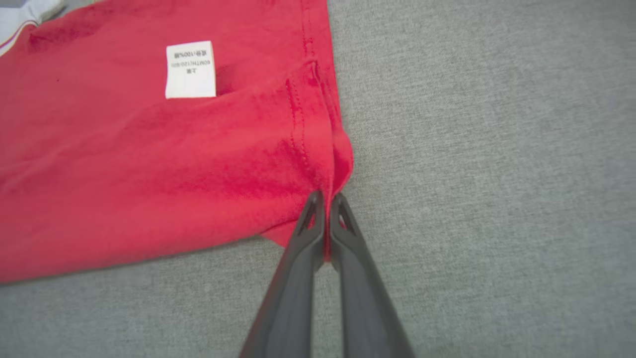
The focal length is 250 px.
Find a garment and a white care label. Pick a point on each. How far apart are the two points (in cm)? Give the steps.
Garment: pixel (144, 175), depth ≈ 13.5 cm
White care label: pixel (191, 83), depth ≈ 13.3 cm
Gap in the image plane ≈ 5.7 cm
Depth gap = 13.5 - 13.3 = 0.2 cm
Distance = √(gap in the image plane² + depth gap²) = √(5.7² + 0.2²) = 5.7 cm
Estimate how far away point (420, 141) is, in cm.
12.8
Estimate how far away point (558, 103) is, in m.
0.12
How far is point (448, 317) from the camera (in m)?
0.11
